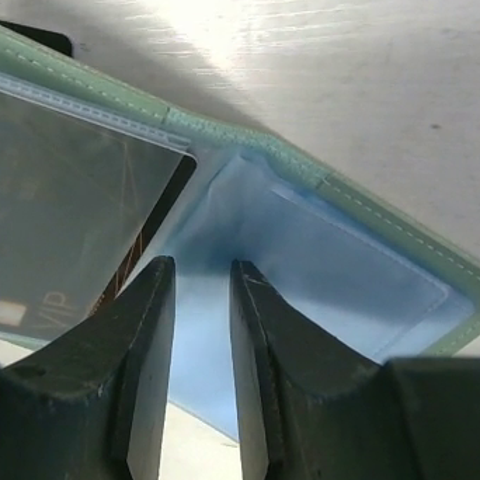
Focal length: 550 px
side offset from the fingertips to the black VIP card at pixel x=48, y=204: 3.6 cm to the left
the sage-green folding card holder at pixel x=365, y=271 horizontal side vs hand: right
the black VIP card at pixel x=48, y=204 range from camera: 13.2 cm
